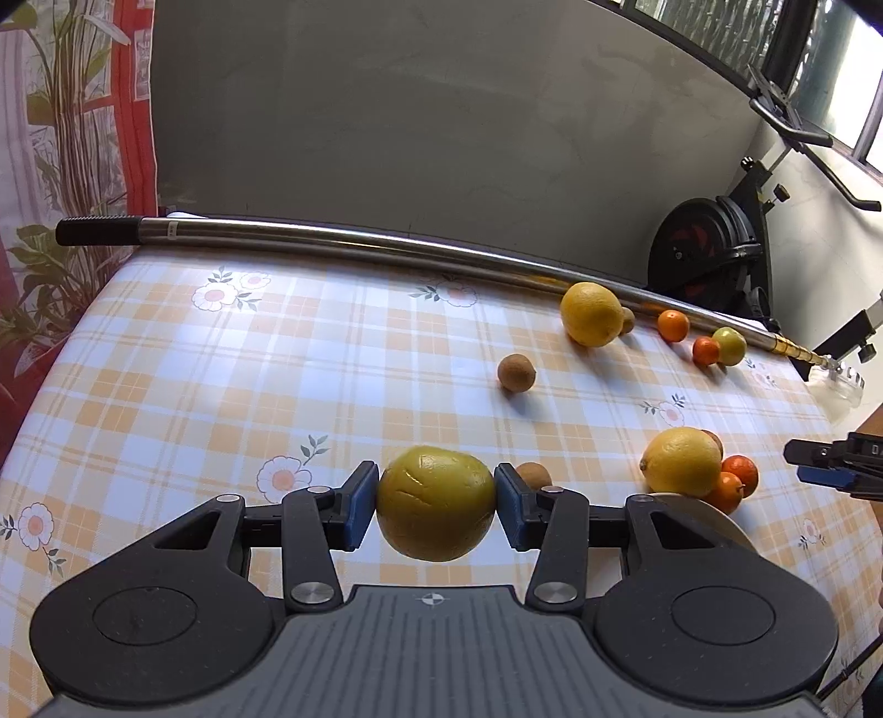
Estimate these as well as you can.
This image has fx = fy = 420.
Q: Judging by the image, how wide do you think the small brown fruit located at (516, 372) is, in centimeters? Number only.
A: 2.8
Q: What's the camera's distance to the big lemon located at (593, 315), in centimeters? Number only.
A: 33.7
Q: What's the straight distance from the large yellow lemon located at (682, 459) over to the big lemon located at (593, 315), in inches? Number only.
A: 5.9
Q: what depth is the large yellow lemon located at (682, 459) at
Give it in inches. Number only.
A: 9.4
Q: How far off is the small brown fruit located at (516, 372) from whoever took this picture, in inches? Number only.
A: 11.6
